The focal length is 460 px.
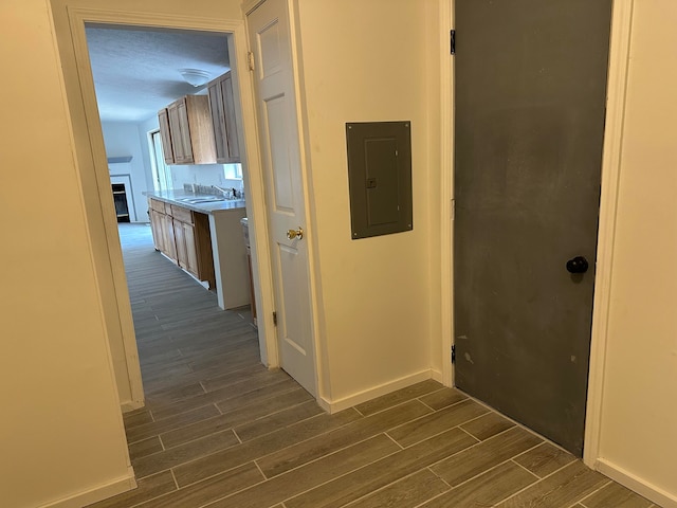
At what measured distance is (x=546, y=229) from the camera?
76.7 inches

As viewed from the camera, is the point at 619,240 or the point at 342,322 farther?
the point at 342,322

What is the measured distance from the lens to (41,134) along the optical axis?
1.64 meters

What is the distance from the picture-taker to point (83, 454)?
1.87m

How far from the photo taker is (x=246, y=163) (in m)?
2.75

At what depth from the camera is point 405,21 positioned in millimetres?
2320

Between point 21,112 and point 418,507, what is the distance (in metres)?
2.06

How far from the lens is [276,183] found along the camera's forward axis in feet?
8.61

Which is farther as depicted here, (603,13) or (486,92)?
(486,92)

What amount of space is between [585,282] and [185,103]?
520 cm

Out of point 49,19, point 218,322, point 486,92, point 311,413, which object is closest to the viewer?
point 49,19

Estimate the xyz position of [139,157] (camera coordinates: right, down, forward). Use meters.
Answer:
(-4.60, -2.23, 10.62)

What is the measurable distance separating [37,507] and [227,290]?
257 cm

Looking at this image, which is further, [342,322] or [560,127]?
[342,322]

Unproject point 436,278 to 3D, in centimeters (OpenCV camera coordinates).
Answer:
(55, 14, 261)

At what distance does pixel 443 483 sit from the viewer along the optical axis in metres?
1.92

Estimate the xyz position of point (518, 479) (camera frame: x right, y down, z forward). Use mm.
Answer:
(747, 935, 1906)

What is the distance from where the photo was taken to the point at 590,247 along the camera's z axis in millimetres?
1792

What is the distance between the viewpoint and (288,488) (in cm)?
194

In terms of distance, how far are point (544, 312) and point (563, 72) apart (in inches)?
39.1

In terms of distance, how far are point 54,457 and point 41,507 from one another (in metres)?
0.21

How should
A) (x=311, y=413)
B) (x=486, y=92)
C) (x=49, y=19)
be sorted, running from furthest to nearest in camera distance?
1. (x=311, y=413)
2. (x=486, y=92)
3. (x=49, y=19)

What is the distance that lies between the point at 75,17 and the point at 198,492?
226cm
